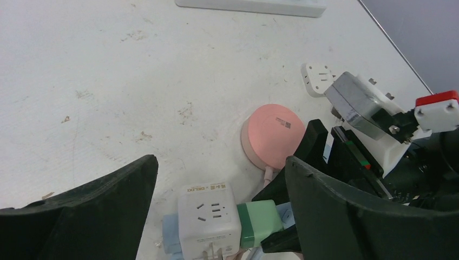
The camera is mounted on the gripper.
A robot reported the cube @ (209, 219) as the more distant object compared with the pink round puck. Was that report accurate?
no

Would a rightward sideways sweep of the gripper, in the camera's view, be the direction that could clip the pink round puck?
yes

